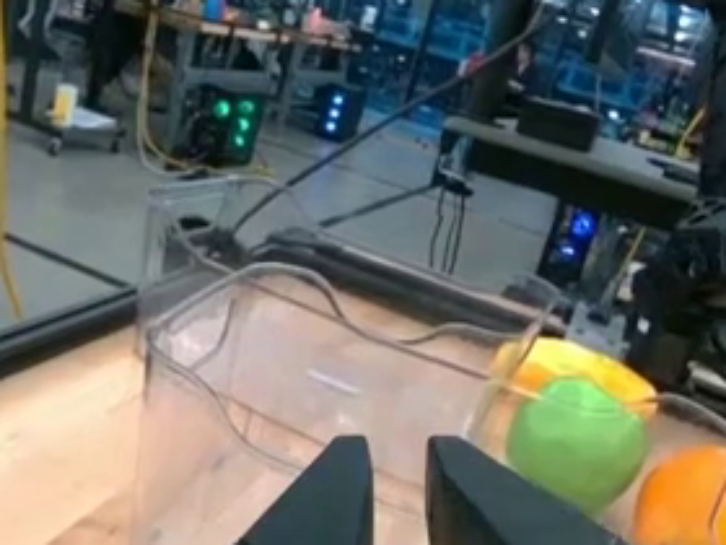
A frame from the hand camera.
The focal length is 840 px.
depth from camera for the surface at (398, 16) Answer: That's 167.7 in.
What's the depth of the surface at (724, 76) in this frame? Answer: Close to 28.1 in.
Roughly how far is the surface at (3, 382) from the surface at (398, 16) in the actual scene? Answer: Roughly 158.4 in.
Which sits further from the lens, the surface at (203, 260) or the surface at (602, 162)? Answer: That would be the surface at (602, 162).
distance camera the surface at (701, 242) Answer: About 28.1 in.
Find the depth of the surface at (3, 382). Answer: About 18.8 in.
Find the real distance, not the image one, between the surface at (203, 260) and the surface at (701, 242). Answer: 16.5 in
